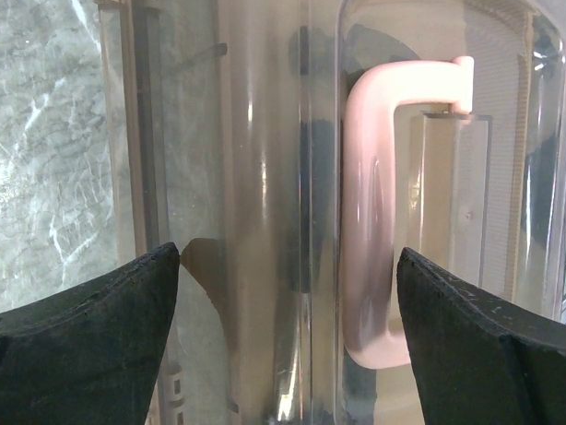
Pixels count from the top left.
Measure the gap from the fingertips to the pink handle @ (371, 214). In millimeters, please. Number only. 37
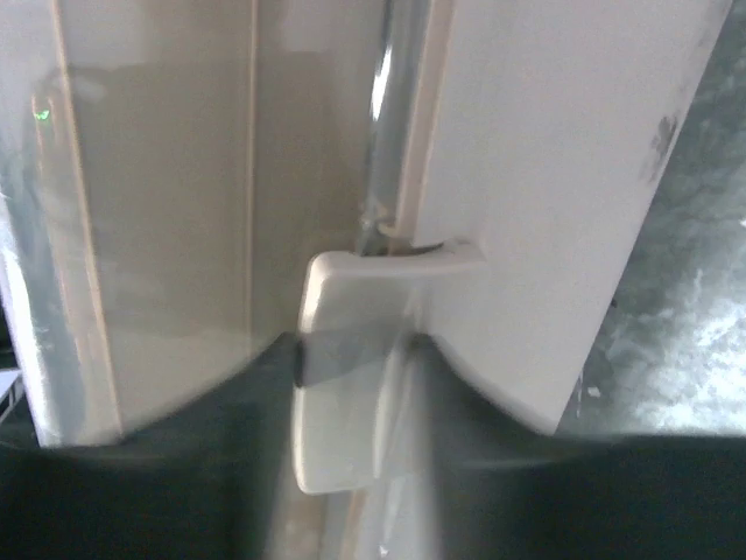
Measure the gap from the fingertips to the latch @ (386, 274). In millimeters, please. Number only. 38
